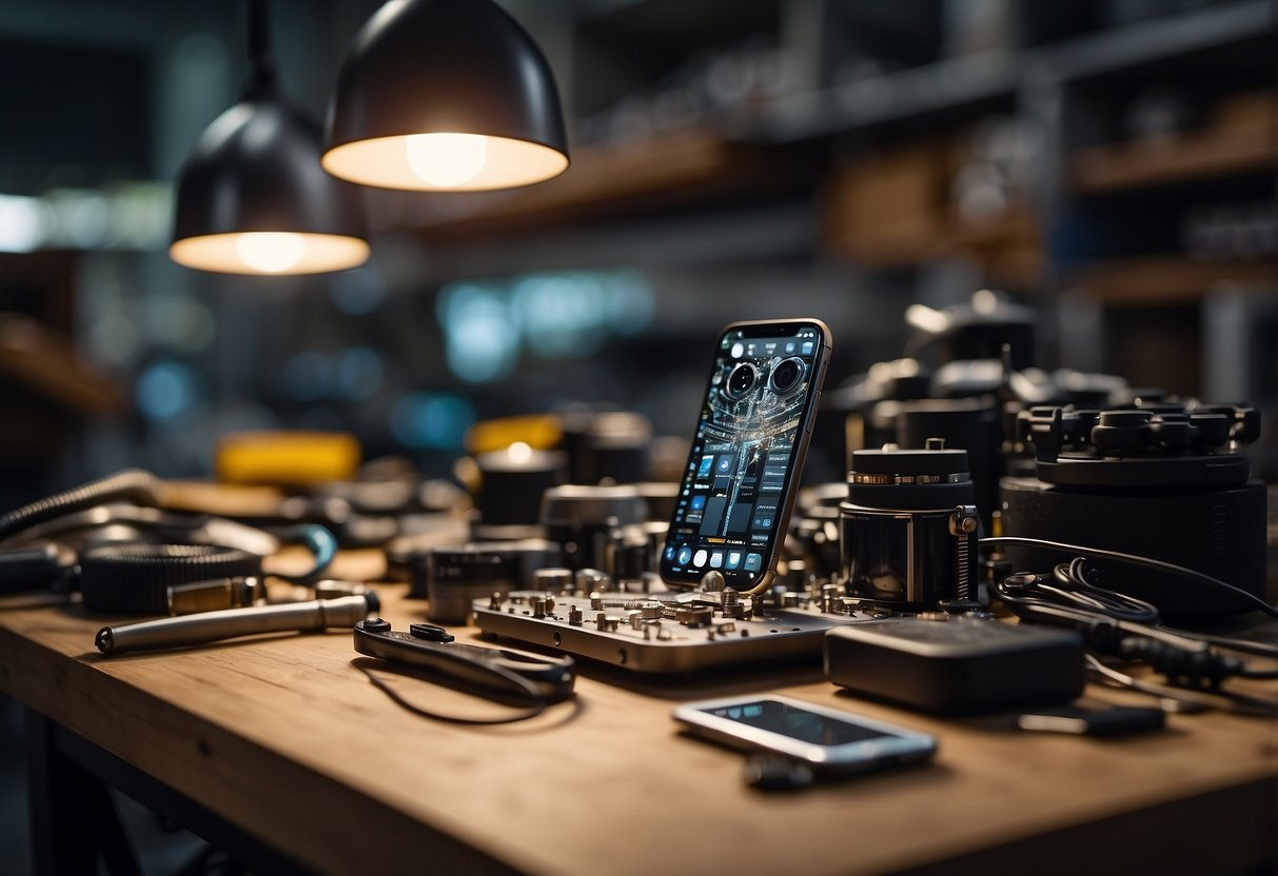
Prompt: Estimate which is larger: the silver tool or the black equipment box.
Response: The silver tool.

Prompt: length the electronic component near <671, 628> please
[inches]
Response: Roughly 7.3 inches.

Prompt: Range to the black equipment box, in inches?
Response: Roughly 30.3 inches.

